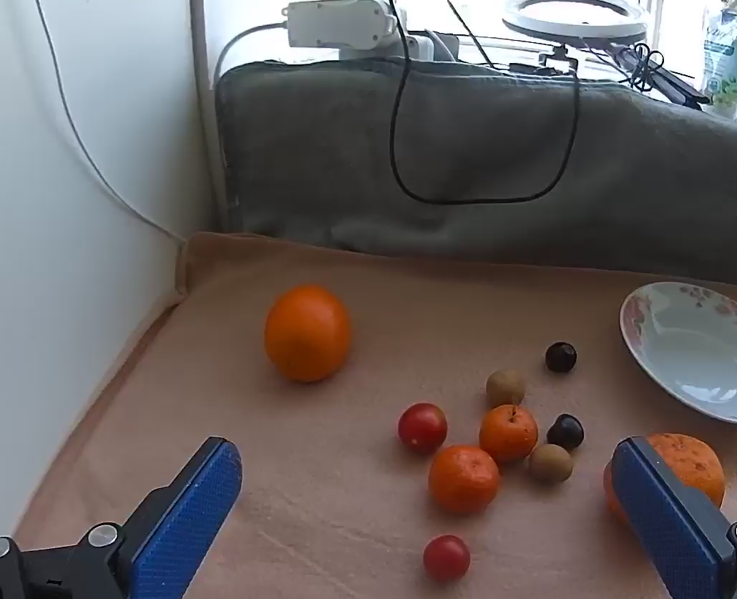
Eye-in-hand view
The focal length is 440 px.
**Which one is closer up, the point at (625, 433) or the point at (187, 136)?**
the point at (625, 433)

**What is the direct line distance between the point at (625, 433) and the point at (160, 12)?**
around 512mm

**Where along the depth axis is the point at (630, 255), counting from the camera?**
around 377mm

